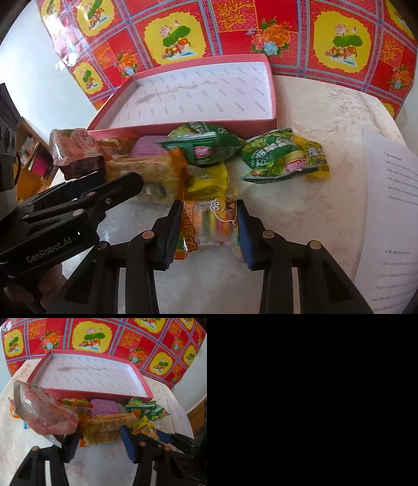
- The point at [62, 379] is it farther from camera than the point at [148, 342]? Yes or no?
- no
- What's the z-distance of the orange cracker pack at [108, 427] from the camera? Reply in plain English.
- Approximately 113 millimetres.
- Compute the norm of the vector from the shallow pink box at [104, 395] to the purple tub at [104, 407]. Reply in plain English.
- Just about 22 millimetres.
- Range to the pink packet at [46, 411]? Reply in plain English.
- The camera is 56 millimetres from the pink packet at [46, 411].
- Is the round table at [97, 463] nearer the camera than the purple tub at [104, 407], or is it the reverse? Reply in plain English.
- I'd say the round table.
